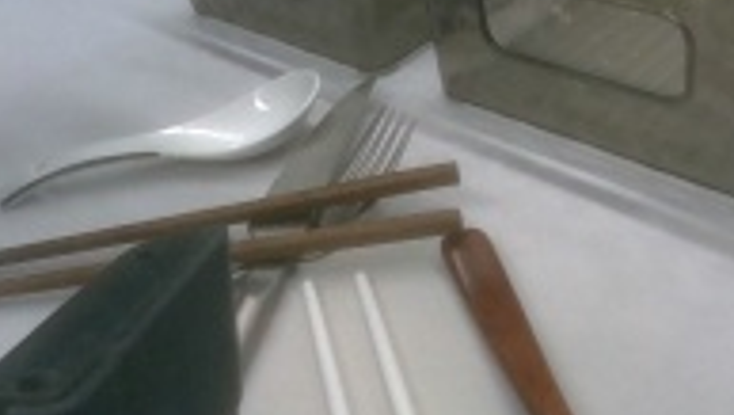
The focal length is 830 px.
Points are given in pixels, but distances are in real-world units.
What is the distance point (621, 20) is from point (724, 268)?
87mm

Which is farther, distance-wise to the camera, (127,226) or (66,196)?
(66,196)

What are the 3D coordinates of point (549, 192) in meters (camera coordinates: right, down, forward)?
(0.064, -0.005, 0.283)

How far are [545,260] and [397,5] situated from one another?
149 millimetres

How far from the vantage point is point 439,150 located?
31.5 centimetres

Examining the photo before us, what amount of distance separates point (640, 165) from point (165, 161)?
0.188 meters

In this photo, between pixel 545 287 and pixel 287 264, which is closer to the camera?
pixel 545 287

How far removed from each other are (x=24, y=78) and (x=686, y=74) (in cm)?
32.5

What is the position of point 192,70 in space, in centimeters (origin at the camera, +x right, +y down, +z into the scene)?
(-8.1, -6.5, 40.8)

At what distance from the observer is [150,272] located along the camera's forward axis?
0.087 metres

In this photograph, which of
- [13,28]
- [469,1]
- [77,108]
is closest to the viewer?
[469,1]

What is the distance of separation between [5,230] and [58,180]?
3.1cm

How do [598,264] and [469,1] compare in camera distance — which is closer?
[598,264]

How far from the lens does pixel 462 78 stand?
1.071 feet

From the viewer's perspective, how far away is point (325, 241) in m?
0.270

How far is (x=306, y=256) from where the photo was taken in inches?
11.07

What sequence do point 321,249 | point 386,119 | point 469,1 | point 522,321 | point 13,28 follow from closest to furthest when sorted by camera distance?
point 522,321 < point 321,249 < point 469,1 < point 386,119 < point 13,28

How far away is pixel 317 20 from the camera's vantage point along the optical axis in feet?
1.226

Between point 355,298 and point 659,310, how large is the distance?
9.3cm

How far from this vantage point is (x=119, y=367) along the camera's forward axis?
0.237 ft

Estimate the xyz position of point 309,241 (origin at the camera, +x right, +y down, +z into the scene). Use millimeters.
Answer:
(-17, 11, 271)

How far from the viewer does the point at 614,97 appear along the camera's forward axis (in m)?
0.270

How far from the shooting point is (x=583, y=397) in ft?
0.702
